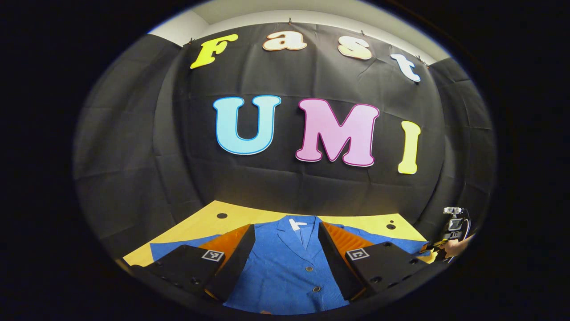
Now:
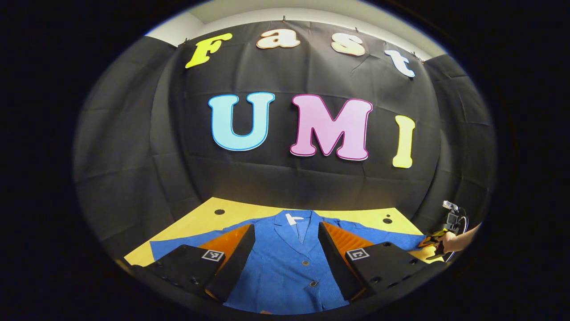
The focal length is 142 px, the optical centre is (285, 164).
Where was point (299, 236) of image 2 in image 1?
[303, 241]
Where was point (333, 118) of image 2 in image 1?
[340, 124]
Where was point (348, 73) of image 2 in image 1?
[354, 78]
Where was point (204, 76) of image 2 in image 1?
[209, 77]
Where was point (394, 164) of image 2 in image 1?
[399, 170]
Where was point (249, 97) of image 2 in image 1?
[255, 100]
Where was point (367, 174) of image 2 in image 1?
[372, 181]
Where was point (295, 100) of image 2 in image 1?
[301, 104]
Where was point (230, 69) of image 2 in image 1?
[235, 71]
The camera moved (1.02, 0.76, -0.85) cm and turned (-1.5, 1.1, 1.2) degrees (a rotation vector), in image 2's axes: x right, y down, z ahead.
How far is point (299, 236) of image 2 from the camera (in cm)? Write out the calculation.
In image 1: (303, 241)
Lens distortion: too large to triangulate
Estimated depth ≈ 43.6 cm
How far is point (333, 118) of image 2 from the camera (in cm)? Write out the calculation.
In image 1: (340, 124)
Lens distortion: too large to triangulate
Estimated depth ≈ 55.0 cm
